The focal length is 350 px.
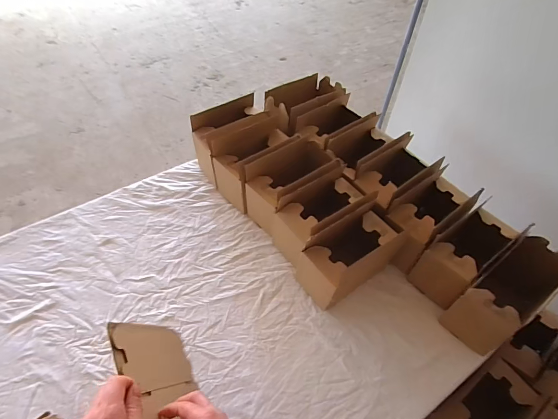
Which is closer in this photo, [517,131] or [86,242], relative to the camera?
[86,242]

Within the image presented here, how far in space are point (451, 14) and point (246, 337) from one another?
1037 millimetres

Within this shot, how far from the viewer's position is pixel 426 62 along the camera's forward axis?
1.129 metres

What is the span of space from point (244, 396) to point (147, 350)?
0.669 ft

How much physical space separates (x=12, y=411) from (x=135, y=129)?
1820 mm

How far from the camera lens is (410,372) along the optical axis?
2.259ft

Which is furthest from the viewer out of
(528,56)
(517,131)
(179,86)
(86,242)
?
(179,86)

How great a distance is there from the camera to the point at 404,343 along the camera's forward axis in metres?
0.724

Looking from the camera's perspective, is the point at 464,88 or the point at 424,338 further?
the point at 464,88

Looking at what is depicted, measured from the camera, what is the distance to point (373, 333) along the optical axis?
740 mm

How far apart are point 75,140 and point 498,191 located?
7.339ft

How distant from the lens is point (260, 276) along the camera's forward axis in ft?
2.623

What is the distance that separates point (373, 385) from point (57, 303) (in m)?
0.682

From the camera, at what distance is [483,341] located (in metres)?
0.675

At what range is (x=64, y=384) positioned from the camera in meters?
0.665

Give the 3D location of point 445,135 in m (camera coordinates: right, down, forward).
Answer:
(0.610, -0.272, 1.271)

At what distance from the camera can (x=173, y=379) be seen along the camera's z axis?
60.4 cm

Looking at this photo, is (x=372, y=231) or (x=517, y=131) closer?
(x=372, y=231)

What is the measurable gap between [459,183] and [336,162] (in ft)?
2.407

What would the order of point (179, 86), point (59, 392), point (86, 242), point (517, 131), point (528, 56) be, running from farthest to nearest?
point (179, 86)
point (517, 131)
point (528, 56)
point (86, 242)
point (59, 392)

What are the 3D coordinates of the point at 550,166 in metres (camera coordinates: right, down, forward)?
(0.789, -0.124, 1.011)

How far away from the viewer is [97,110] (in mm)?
2251

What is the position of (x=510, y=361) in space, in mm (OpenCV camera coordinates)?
(531, 348, 795)
